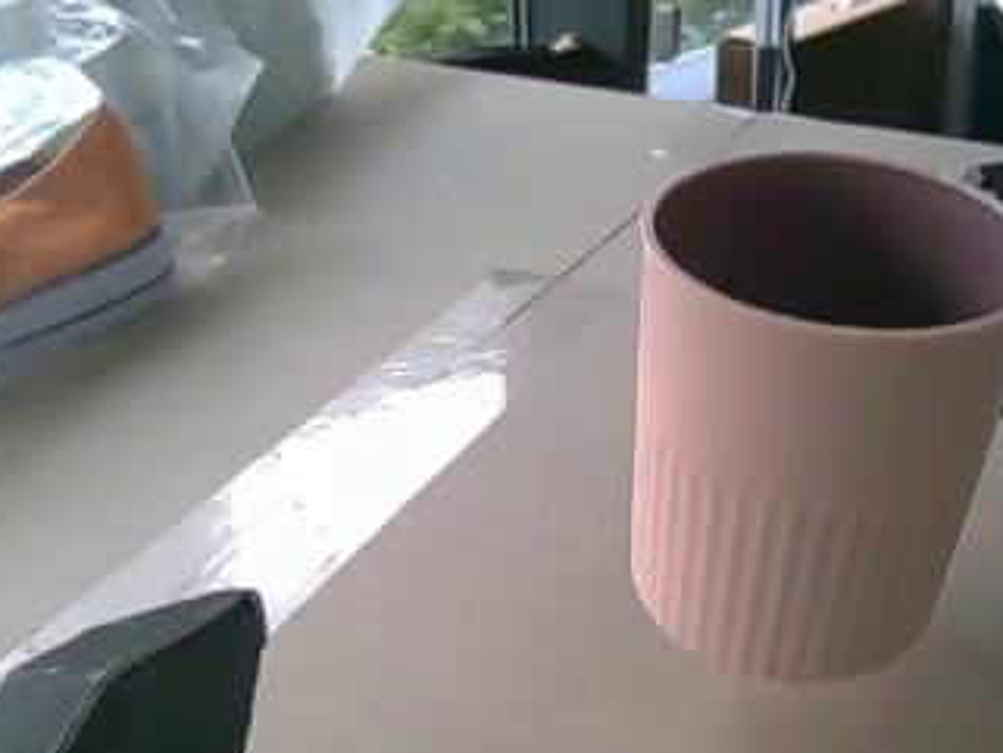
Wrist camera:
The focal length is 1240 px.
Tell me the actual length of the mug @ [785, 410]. about 12.3 cm
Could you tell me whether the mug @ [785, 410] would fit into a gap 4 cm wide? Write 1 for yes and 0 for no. 0
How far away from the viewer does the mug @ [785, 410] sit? about 24.2 cm
